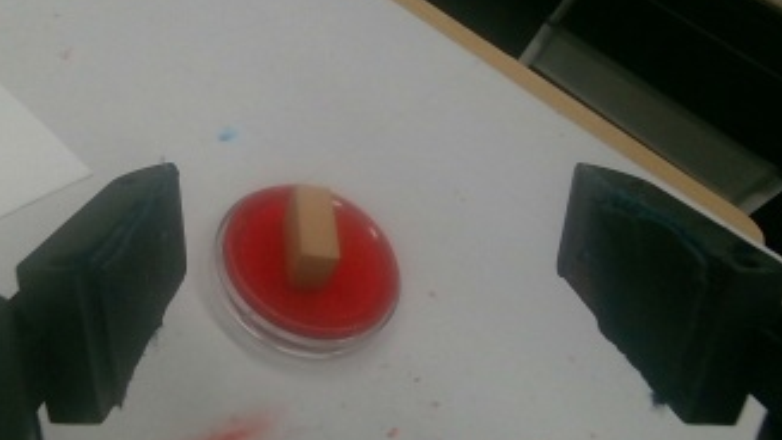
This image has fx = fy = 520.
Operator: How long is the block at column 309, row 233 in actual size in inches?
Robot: 1.5
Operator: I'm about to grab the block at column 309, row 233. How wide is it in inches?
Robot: 0.8
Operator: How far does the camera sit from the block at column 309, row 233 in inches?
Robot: 7.6
